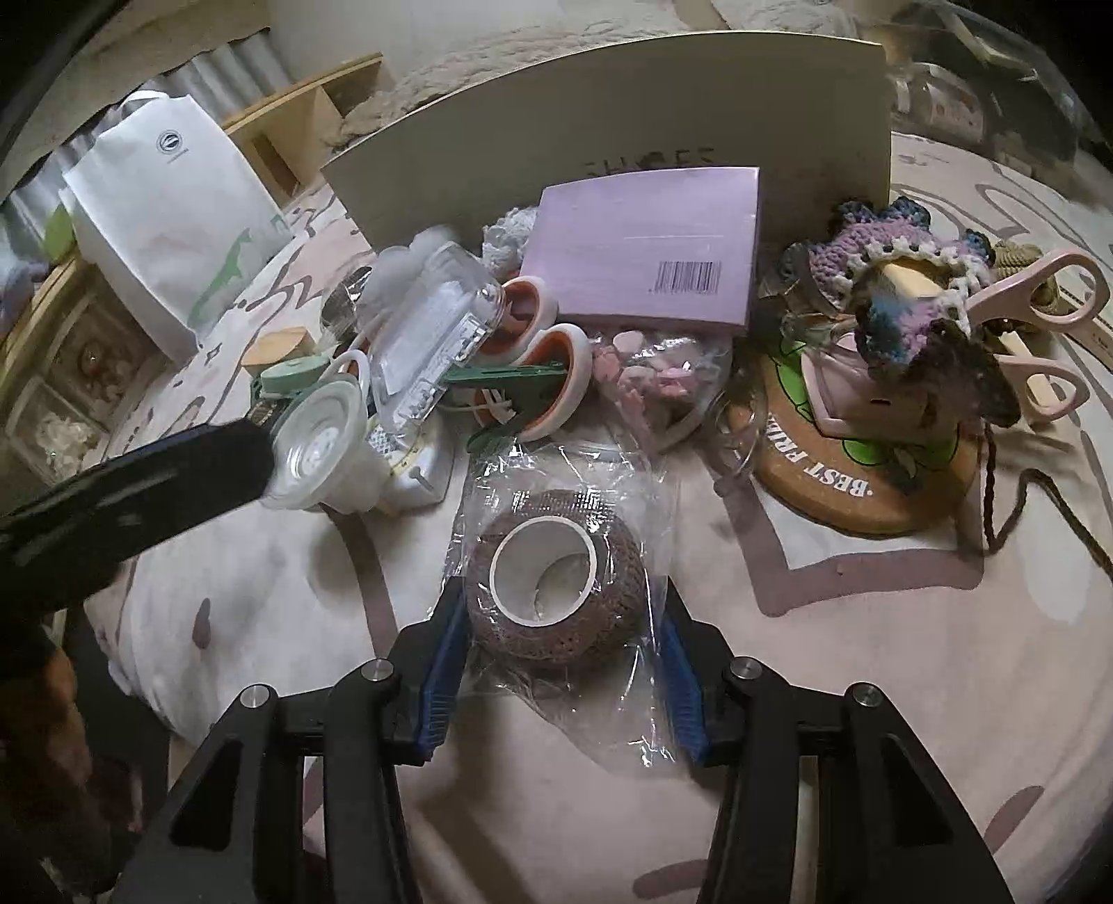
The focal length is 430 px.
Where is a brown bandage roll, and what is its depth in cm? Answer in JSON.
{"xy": [554, 526], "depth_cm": 11.1}
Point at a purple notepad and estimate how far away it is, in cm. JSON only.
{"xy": [654, 246], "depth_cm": 13.0}
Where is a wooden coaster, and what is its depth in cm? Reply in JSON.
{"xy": [836, 481], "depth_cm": 10.7}
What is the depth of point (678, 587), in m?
0.113
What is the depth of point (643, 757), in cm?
8.8
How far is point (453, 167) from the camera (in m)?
0.177
